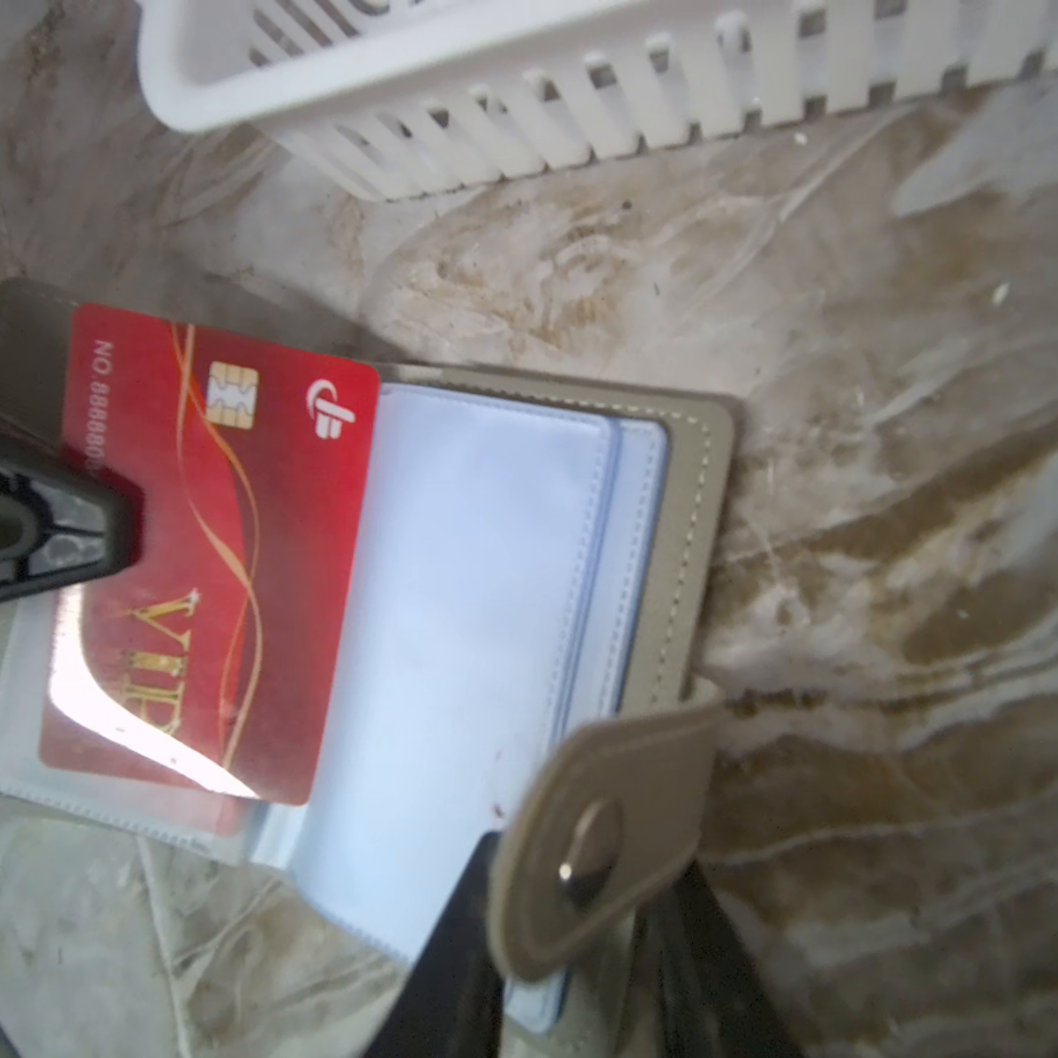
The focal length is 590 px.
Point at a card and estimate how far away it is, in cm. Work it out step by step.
Location: (219, 424)
Edge pixels: (160, 780), (230, 334)
Span in the image = sqrt((230 - 160)^2 + (780 - 334)^2) = 451 px
Actual span: about 8.2 cm
Depth = focal length * actual span / span in the image = 590 * 8.2 / 451 = 10.7 cm
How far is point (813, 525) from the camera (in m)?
0.09
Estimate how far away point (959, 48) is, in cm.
8.3
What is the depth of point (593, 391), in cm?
11.0
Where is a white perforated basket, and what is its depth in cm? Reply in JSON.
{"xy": [425, 97], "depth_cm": 9.2}
